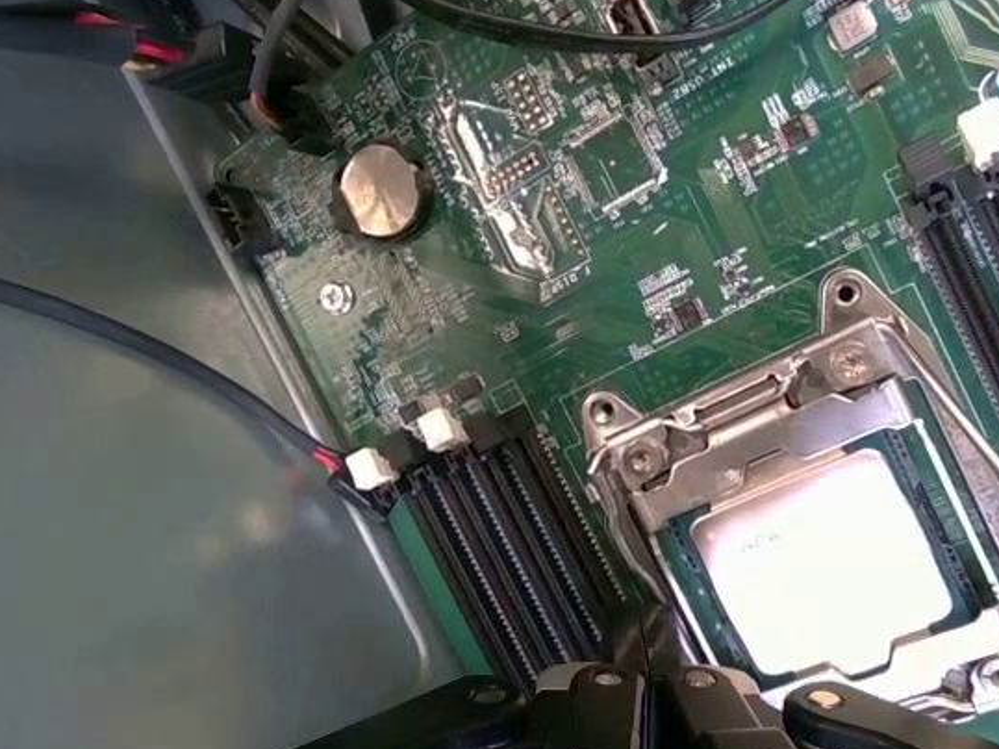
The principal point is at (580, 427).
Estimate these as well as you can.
Express the location of the small flat silver-grey square cpu relative to the camera as a 3D vector in mm, with the axes being x forward, y left, z up.
(148, -50, -28)
